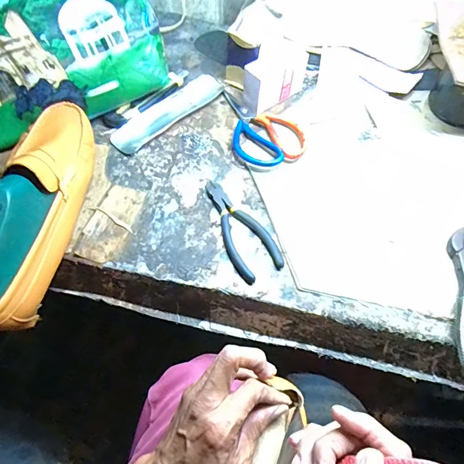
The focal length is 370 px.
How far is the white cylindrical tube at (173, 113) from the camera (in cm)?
55.9
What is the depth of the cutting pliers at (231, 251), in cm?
47.3
